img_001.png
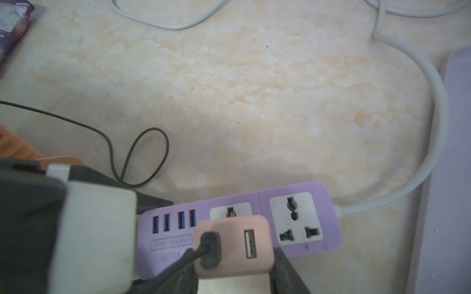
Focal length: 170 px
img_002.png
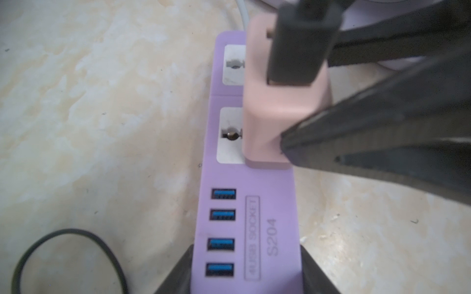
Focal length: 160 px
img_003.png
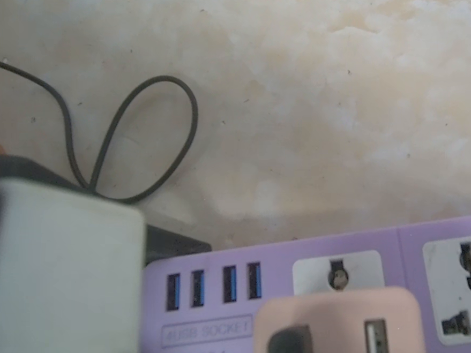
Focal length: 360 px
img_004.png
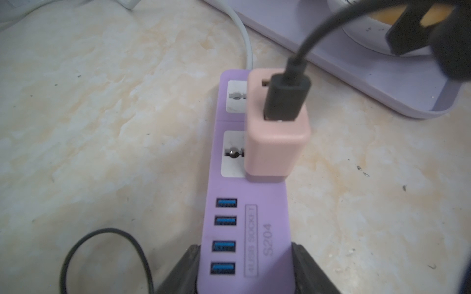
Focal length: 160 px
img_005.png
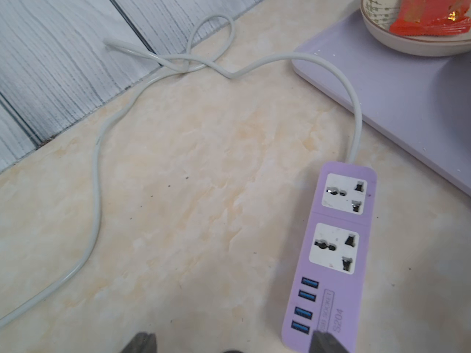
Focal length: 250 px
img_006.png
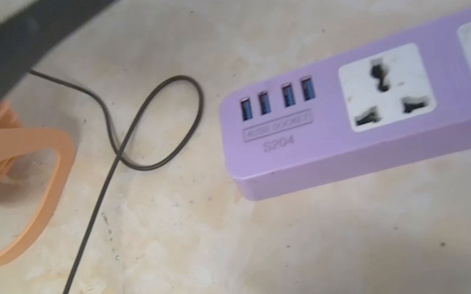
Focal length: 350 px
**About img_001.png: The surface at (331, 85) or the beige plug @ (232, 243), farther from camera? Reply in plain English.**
The surface at (331, 85) is further away.

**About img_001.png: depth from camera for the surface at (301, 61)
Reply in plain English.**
About 204 mm.

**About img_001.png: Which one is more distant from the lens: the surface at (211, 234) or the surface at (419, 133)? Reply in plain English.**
The surface at (419, 133), I'd say.

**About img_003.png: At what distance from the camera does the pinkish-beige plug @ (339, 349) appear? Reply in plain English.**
It's roughly 84 mm from the lens.

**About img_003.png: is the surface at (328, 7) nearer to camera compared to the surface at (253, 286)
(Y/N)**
N

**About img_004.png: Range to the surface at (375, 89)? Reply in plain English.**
155 mm, roughly.

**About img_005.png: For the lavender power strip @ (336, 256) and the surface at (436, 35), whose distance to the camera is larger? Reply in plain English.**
The surface at (436, 35) sits farther back.

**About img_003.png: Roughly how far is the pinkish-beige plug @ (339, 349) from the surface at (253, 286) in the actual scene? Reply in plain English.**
Estimated: 53 mm.

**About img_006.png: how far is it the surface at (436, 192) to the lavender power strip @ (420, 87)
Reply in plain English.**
Around 47 mm, point to point.

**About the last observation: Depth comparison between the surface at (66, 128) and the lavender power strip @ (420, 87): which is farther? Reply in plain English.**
The surface at (66, 128), I'd say.

